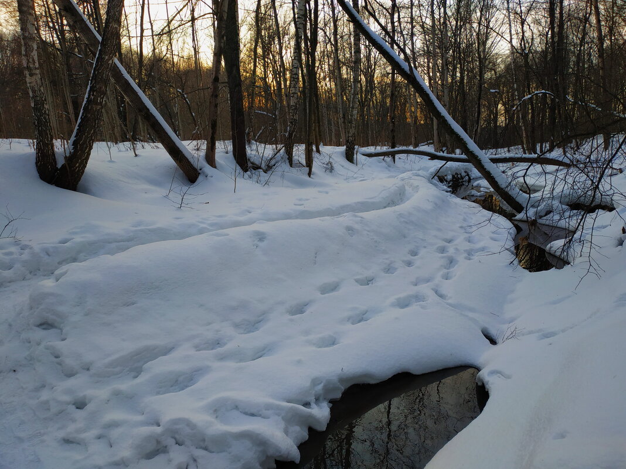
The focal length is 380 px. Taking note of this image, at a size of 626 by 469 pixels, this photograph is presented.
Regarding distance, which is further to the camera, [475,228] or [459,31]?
[459,31]

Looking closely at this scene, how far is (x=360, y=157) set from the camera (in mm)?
13344

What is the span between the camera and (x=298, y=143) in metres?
10.5

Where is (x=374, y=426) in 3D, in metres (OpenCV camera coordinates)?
(0.44, 1.37, 2.70)

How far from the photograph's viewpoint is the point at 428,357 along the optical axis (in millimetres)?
3211

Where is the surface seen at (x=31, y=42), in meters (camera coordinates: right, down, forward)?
(-3.26, -2.23, 4.39)

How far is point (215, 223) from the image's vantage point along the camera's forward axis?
4824mm

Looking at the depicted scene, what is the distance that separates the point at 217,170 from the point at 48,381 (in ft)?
15.9

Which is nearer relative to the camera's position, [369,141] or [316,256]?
[316,256]

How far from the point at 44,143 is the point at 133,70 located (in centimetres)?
995

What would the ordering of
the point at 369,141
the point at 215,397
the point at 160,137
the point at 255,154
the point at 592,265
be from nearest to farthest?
the point at 215,397 → the point at 592,265 → the point at 160,137 → the point at 255,154 → the point at 369,141

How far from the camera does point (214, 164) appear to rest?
7.11 metres

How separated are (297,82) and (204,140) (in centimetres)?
275

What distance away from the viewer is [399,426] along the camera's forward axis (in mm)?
2707

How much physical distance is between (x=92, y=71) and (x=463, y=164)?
446 inches

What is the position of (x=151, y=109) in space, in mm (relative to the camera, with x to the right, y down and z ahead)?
(-2579, -2003, 6047)

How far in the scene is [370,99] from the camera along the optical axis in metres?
19.0

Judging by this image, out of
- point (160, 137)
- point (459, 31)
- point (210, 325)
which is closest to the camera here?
point (210, 325)

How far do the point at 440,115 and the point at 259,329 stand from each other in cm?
355

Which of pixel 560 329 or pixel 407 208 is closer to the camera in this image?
pixel 560 329

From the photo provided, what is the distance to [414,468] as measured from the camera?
2340mm

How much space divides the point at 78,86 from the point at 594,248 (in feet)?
41.5

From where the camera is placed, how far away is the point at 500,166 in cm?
1195
